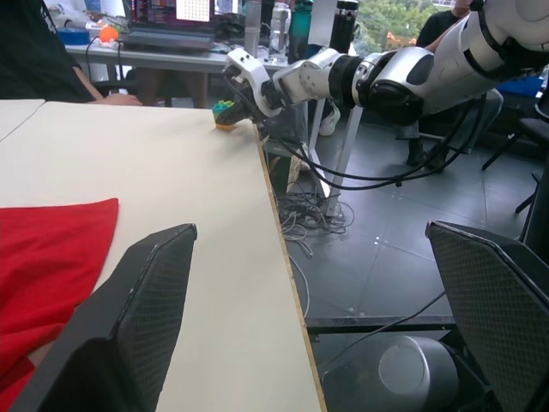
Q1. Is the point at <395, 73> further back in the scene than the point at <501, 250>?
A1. yes

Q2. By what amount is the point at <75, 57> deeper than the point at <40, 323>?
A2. 678 mm

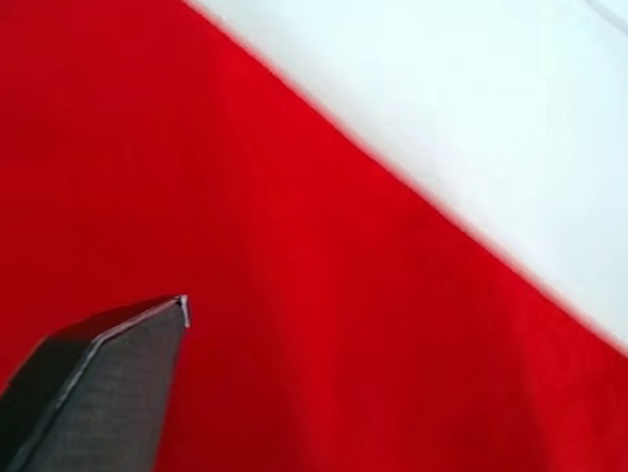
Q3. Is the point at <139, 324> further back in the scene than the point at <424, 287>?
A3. no

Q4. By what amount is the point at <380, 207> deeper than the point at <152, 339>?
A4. 51 mm

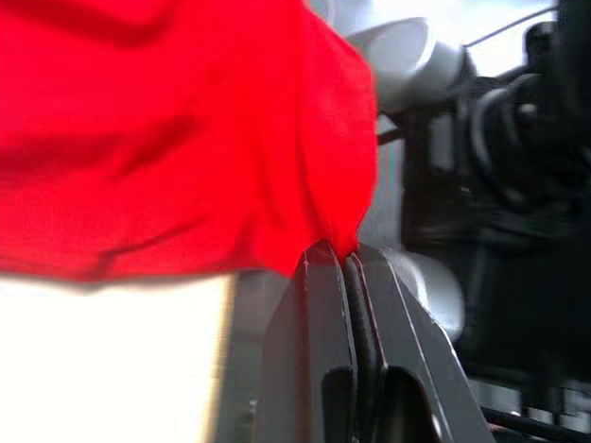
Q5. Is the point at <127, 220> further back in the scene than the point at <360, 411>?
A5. yes

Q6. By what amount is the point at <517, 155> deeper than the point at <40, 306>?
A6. 109 mm

